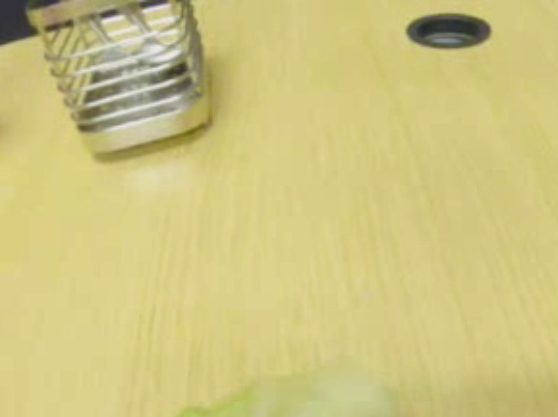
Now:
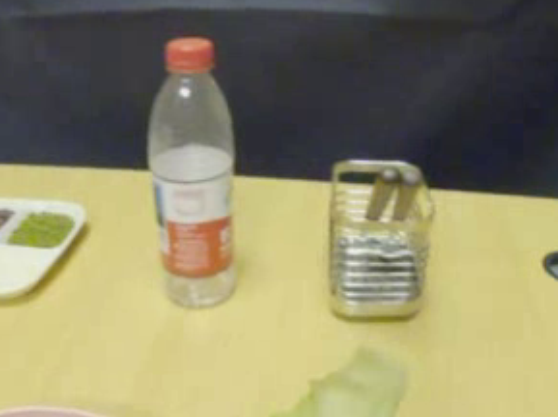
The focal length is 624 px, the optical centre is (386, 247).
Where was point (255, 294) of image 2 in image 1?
[8, 159]
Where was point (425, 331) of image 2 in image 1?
[222, 146]
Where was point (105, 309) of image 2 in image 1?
out of view
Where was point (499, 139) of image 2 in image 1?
out of view
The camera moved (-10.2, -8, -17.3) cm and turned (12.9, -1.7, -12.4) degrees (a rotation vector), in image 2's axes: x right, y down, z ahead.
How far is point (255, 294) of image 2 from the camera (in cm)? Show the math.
In image 1: (8, 159)
Lens distortion: too large to triangulate
Depth by eye ≈ 52.6 cm
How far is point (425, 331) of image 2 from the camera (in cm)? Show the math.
In image 1: (222, 146)
Lens distortion: too large to triangulate
Depth by eye ≈ 50.1 cm
